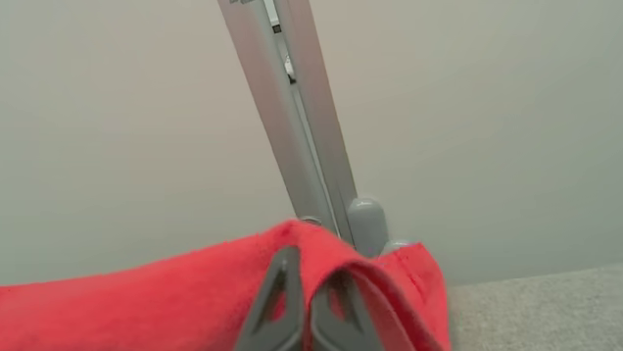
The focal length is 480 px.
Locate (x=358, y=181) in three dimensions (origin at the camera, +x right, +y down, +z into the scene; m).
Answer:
(0.050, 0.007, 0.520)

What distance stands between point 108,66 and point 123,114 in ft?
0.161

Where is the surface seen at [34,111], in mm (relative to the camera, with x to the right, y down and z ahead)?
(-287, -67, 495)

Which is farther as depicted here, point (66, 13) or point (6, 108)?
point (6, 108)

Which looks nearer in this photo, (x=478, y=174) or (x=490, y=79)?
(x=490, y=79)

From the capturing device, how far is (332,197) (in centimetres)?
52.9

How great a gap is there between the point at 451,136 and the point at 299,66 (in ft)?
0.533

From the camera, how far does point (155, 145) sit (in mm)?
503

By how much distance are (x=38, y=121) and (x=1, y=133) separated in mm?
52

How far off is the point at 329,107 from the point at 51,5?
0.274 metres

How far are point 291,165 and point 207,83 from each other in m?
0.118

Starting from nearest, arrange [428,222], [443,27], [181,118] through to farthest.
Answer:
1. [443,27]
2. [181,118]
3. [428,222]

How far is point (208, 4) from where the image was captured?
0.437 metres

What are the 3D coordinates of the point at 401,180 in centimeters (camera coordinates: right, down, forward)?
(9.4, 0.6, 51.3)

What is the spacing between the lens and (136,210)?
0.545 m

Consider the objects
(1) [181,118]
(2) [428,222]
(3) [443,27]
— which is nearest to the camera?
(3) [443,27]

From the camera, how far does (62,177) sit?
0.532 meters

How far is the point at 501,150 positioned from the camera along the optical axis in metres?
0.485

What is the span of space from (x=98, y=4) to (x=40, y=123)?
148mm

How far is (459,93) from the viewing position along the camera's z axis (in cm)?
46.3

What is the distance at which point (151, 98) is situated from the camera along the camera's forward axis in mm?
479

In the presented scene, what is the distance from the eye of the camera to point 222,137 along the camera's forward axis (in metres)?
0.494
